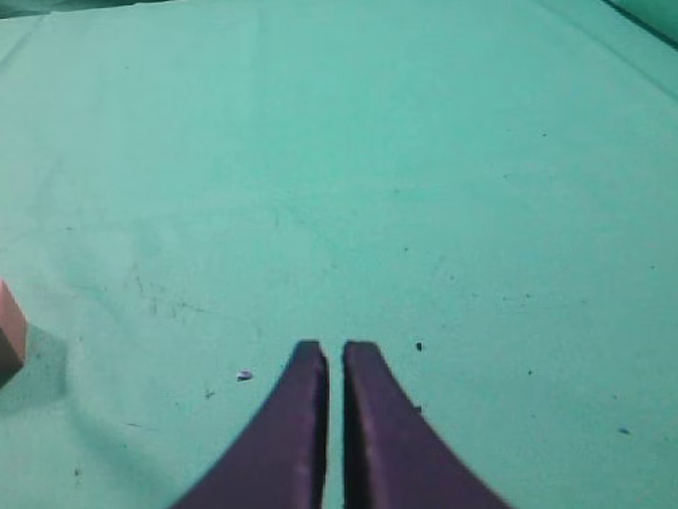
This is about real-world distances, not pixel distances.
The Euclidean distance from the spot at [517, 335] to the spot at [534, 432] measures 5 centimetres.
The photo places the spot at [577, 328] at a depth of 28 centimetres.
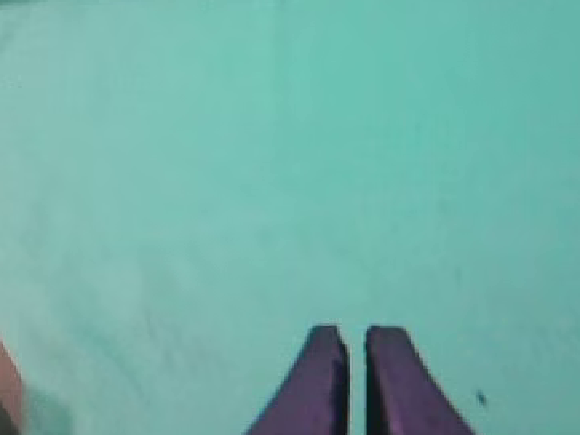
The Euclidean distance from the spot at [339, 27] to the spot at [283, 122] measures 14 centimetres.
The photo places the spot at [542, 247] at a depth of 34 centimetres.
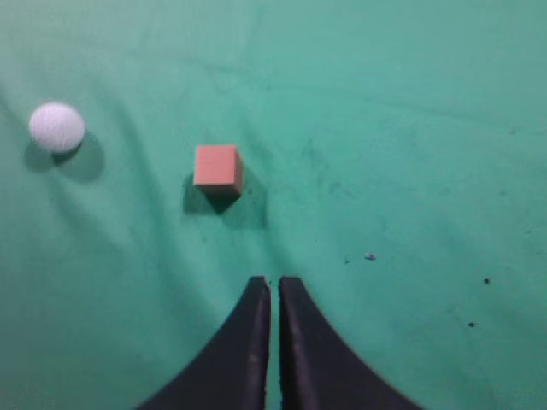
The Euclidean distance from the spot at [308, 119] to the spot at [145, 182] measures 14 centimetres.
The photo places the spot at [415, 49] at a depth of 34 centimetres.
